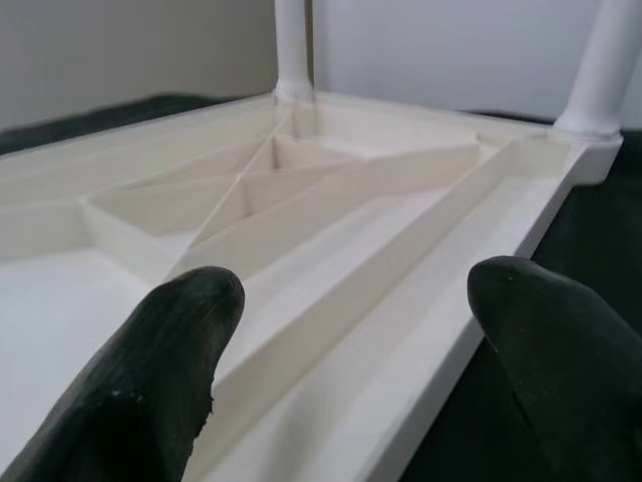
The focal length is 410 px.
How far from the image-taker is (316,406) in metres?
0.14

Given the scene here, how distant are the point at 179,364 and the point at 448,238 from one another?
0.19 meters

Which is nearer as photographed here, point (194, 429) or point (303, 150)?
point (194, 429)

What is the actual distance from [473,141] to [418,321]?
21.8 cm

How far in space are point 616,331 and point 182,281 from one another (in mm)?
78

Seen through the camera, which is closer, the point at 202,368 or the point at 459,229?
the point at 202,368

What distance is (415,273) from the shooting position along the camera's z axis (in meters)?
0.20

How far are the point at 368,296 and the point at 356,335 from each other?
2.0cm

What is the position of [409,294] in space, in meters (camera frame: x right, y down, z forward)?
(0.040, 0.026, 0.185)

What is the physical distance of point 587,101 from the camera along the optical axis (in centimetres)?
31.2

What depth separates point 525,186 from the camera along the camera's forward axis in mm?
302

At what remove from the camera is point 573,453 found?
2.61 inches

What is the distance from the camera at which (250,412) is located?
0.429ft

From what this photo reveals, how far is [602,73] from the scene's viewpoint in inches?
11.94

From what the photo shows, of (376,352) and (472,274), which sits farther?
(376,352)

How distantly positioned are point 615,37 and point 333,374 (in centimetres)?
32.2

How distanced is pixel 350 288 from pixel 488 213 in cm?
13.4

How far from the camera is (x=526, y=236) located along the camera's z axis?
229 mm

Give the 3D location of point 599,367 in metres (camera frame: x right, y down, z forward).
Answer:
(0.042, 0.020, 0.062)

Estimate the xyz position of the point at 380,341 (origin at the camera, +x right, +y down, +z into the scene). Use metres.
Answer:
(0.023, 0.041, 0.159)

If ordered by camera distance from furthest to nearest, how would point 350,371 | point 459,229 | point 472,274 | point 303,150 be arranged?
point 303,150, point 459,229, point 350,371, point 472,274

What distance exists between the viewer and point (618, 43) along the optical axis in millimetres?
295

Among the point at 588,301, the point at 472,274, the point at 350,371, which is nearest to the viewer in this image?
the point at 588,301
